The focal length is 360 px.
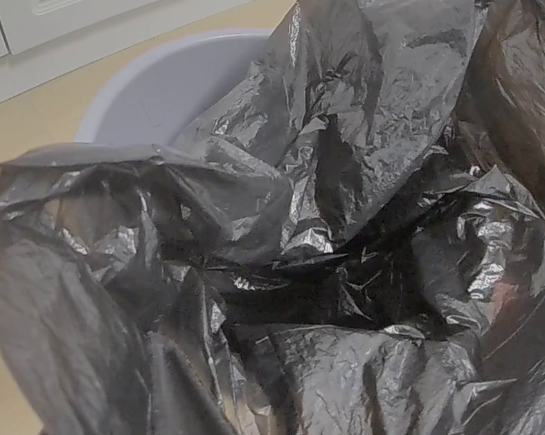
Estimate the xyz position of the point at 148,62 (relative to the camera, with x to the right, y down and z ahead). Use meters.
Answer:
(-0.070, -0.093, 0.192)

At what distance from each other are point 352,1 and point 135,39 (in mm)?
501

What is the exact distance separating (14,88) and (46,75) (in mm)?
56

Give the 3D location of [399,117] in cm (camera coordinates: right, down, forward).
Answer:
(5.4, -3.8, 14.8)

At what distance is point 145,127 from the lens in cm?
21.9

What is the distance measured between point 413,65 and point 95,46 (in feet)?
1.705

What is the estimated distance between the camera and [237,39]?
0.229m

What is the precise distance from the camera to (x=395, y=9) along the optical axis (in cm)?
15.2

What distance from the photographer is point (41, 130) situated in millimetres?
418

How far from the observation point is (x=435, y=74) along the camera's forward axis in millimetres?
146

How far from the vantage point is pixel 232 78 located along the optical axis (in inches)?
9.84

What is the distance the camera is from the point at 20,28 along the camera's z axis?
34.9 centimetres

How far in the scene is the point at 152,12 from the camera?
0.515m

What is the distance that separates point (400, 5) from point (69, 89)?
0.496m

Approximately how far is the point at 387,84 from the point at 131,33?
20.62 inches

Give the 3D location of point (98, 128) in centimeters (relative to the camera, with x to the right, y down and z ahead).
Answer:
(-8.7, -4.5, 16.4)

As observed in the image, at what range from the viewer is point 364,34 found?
0.156 metres
